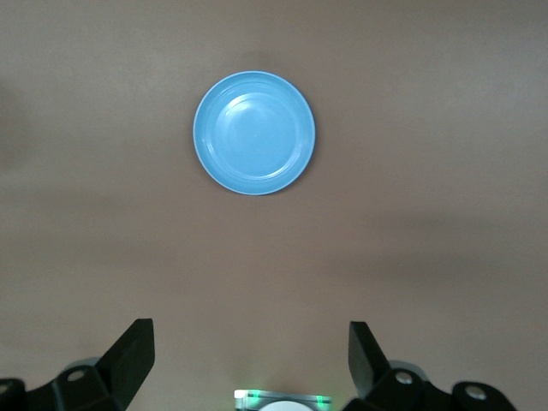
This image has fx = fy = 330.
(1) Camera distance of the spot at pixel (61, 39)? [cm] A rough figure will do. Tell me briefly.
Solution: The depth of the spot at pixel (61, 39) is 54 centimetres.
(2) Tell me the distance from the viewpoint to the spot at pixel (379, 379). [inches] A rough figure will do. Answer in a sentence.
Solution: From where the picture was taken, the spot at pixel (379, 379) is about 4 inches away.
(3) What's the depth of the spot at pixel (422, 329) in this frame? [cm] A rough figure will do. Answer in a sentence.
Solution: The spot at pixel (422, 329) appears at a camera distance of 62 centimetres.
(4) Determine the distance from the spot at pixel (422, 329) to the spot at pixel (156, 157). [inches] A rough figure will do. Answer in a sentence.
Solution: The direct distance between the spot at pixel (422, 329) and the spot at pixel (156, 157) works out to 23 inches.
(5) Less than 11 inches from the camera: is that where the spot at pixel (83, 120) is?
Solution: No
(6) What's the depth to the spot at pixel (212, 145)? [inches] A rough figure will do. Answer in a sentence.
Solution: The spot at pixel (212, 145) is at a depth of 22 inches.
